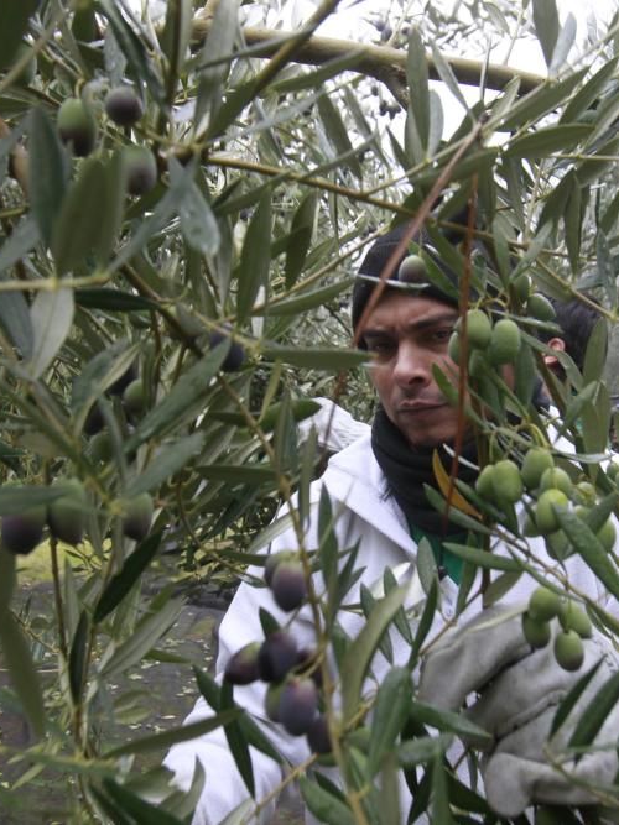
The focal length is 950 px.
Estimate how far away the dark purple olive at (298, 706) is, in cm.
47.4
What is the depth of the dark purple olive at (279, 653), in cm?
48.9
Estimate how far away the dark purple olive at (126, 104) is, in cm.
52.2
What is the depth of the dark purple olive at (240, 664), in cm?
54.8
